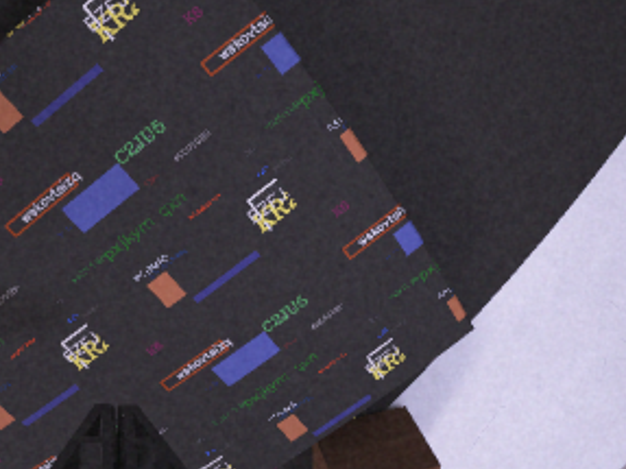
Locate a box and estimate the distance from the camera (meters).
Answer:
(77, 273), 0.190 meters

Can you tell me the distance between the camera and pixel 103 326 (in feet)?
0.651

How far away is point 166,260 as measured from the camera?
19.6cm

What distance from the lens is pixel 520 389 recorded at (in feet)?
0.955

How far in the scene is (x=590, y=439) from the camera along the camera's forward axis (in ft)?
1.054

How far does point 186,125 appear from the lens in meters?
0.183

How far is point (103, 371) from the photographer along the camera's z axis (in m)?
0.204
